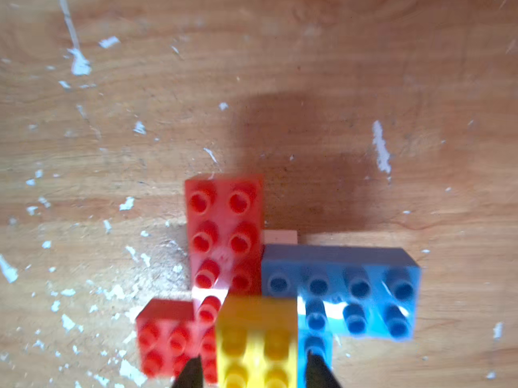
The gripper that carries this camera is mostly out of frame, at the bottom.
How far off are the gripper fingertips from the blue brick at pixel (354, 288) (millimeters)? around 49 mm
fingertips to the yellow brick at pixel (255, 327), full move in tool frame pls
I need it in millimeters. left: 1 mm, up: 13 mm, forward: 8 mm
